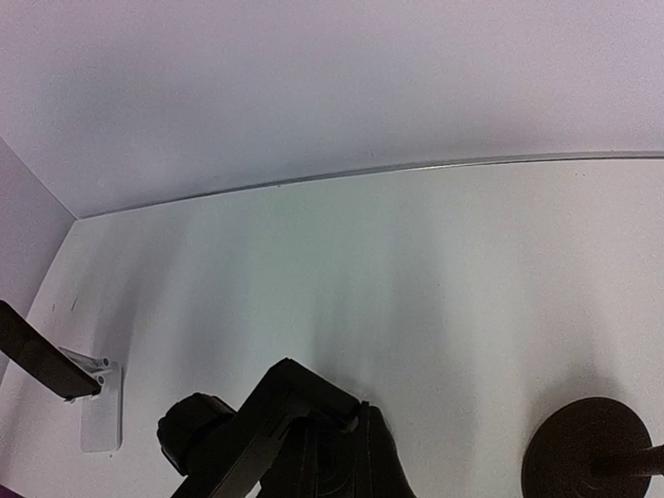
- farther from camera: the spot at x=512, y=159 than the spot at x=557, y=299? Return a boolean.
- true
- how far is it the spot at x=557, y=299 to the spot at x=512, y=159
- about 21.0 cm
- How far from the camera would you say the spot at x=327, y=279 is?
- about 35.8 cm
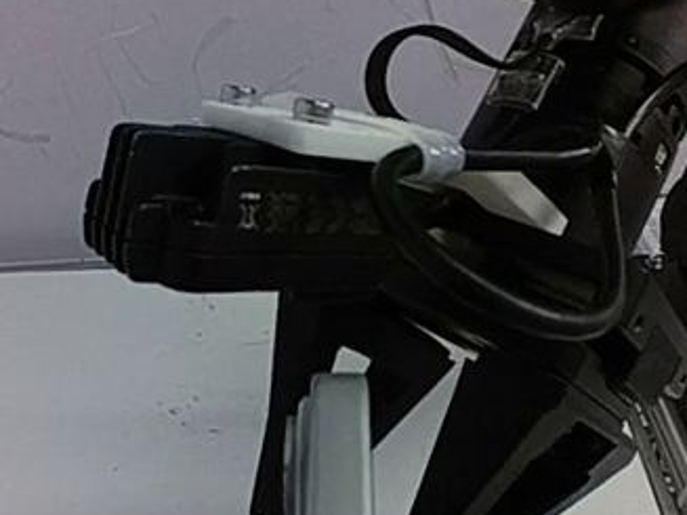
- farther from camera: the spot at x=664, y=223 than the spot at x=146, y=232? Return a boolean.
- true
- how far is it the spot at x=57, y=377 to the spot at x=146, y=232
- about 41.9 cm
- How far from the camera would you say the spot at x=175, y=76 is?
- about 52.0 cm
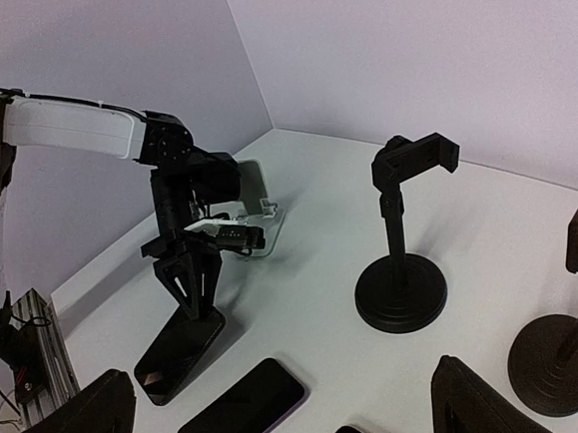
- farther from camera: the spot at x=344, y=5 than the spot at x=489, y=7? Return a boolean.
- true
- how far is it the spot at x=43, y=367 to the spot at x=206, y=87
- about 70.2 cm
- How far from the camera would you say the spot at x=311, y=22 is?
- about 63.4 cm
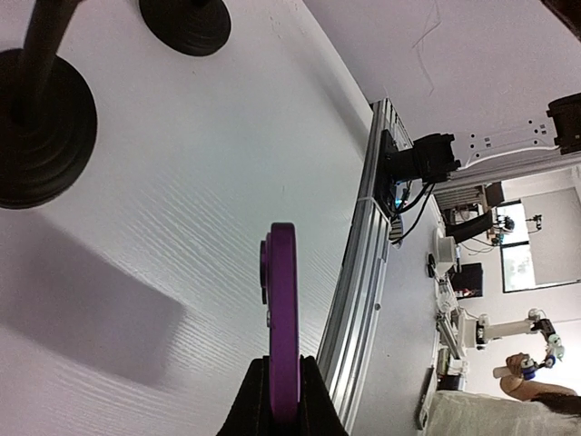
- farther from camera: the spot at x=55, y=351 than the spot at x=162, y=218? Return a boolean.
- false
- how far is it the spot at x=104, y=192 to the spot at x=162, y=218
- about 5.2 cm
- How far from the camera would you say the spot at x=239, y=186 is?
- about 30.4 cm
